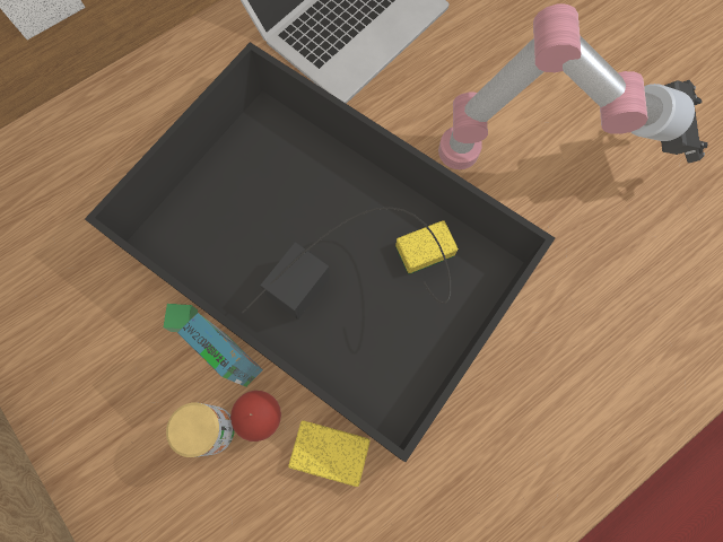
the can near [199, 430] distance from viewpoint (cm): 77.4
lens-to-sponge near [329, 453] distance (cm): 84.4
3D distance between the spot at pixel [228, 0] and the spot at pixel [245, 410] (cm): 80.9
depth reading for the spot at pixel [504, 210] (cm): 85.8
